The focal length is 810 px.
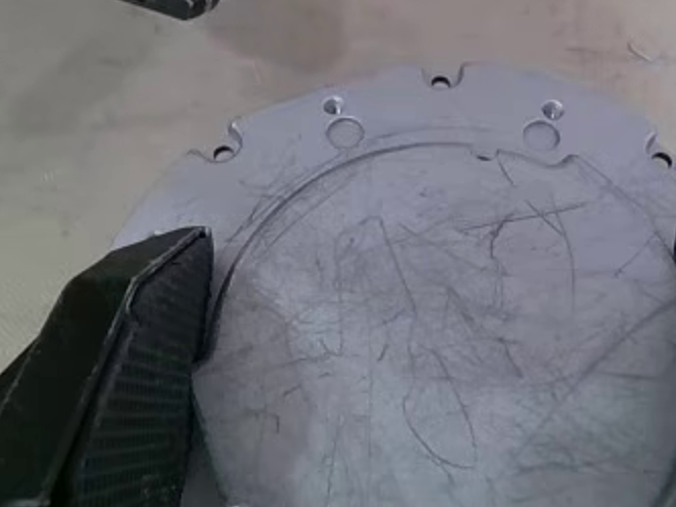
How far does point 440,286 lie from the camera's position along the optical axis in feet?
0.321

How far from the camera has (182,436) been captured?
0.296 ft

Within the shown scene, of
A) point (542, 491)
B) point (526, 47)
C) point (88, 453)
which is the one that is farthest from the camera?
point (526, 47)

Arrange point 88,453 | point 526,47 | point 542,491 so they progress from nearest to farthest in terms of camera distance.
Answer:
point 88,453, point 542,491, point 526,47

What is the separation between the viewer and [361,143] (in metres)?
0.109

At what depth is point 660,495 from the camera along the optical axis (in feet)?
0.285

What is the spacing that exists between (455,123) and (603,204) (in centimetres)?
2.3

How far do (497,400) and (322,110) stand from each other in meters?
0.048

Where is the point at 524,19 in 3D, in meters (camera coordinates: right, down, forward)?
(0.042, -0.053, 0.176)

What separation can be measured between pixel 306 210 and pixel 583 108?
0.138ft

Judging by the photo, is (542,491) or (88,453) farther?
(542,491)

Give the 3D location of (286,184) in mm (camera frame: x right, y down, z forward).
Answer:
(-7, -9, 108)

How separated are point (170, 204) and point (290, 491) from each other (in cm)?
4.2

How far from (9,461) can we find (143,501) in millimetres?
16

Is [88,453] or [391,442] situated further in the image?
[391,442]

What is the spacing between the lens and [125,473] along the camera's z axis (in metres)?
0.072

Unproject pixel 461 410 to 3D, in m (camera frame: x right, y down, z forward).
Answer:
(0.014, 0.017, 0.091)

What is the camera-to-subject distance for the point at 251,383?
3.75 inches

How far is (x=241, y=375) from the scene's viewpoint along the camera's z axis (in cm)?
9.6

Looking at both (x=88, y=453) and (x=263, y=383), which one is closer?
(x=88, y=453)

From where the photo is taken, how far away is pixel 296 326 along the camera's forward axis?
98mm

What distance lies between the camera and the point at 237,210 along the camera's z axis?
0.107 metres
